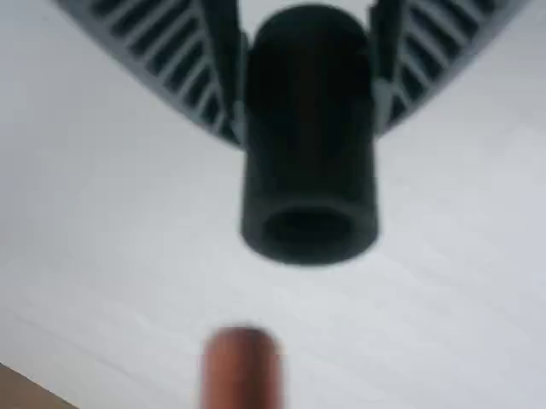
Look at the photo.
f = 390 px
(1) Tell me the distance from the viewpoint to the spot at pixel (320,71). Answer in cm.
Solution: Roughly 8.6 centimetres.
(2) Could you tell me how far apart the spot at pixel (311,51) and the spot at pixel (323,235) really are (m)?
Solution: Close to 0.042 metres.
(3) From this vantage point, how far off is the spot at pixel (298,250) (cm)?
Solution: Roughly 9.2 centimetres from the viewpoint.
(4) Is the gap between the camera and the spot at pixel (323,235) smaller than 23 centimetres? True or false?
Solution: true
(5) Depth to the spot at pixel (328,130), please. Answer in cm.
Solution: About 8.1 centimetres from the camera.
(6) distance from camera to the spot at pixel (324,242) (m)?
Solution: 0.092 metres from the camera.
